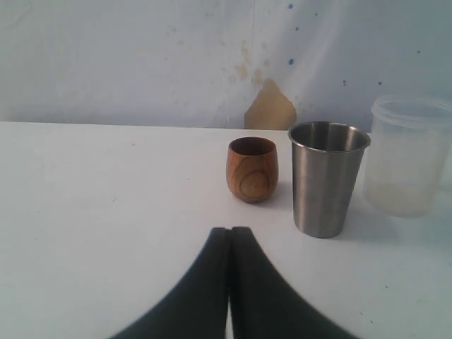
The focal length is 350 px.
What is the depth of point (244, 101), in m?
0.762
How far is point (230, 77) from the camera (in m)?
0.743
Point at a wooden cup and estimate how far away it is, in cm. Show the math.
Position in the image: (252, 169)
Edges: (252, 137), (252, 203)
Span in the image = 203 - 137 = 66 px
Actual span: about 9.5 cm
Depth = focal length * actual span / span in the image = 350 * 9.5 / 66 = 50.4 cm
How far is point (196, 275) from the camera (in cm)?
8.4
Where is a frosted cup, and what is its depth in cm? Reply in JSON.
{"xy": [406, 155], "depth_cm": 42.8}
